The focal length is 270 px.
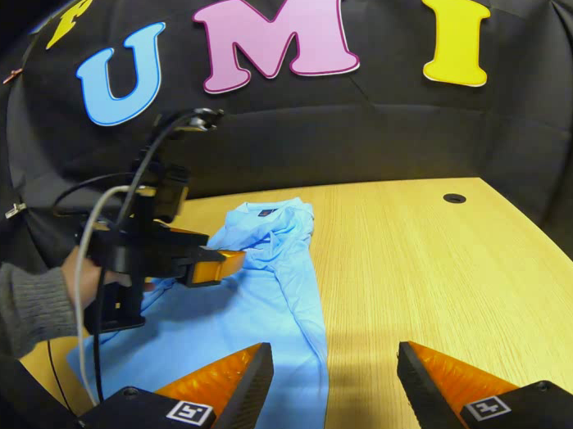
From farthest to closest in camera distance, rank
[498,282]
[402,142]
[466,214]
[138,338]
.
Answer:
[402,142]
[466,214]
[138,338]
[498,282]

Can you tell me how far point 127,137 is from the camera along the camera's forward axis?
0.625 m

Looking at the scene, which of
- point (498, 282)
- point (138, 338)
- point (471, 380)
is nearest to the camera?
point (471, 380)

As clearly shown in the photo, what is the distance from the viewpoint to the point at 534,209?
545 millimetres

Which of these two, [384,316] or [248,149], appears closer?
[384,316]

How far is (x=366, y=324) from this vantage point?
262 mm

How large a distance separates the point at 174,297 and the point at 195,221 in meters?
0.307

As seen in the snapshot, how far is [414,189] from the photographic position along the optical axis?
0.574 meters

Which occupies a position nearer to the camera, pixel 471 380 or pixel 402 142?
pixel 471 380

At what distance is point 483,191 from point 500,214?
125mm

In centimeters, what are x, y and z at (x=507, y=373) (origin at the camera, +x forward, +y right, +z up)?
(13.6, 20.4, -17.3)

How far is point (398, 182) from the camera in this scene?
0.634m

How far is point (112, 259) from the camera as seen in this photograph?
189 millimetres

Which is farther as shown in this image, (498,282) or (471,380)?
(498,282)

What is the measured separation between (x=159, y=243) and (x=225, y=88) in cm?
49.3

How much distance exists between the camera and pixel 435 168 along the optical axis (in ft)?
1.990

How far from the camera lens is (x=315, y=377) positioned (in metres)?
0.212

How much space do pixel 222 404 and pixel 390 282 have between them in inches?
11.44

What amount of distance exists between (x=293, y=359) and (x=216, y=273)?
0.450 feet

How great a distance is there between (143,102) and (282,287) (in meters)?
0.652

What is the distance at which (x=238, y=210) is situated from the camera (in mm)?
606

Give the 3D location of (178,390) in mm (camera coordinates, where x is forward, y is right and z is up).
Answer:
(84, -53, -86)

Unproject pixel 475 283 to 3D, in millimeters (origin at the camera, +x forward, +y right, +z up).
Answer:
(263, 240, -99)
